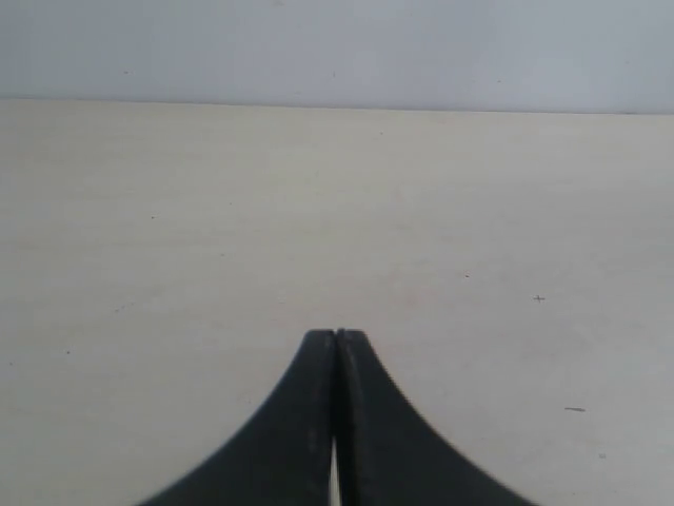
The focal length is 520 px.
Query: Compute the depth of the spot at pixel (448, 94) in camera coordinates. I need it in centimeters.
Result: Approximately 74.0 cm.
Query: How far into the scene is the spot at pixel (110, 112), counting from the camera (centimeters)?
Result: 60.5 cm or so.
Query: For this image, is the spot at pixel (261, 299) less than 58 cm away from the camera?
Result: yes
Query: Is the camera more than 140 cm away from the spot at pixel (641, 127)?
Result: no
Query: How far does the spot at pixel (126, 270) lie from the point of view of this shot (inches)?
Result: 15.4 in.
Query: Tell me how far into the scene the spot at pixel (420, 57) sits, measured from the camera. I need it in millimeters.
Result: Looks like 693 mm.
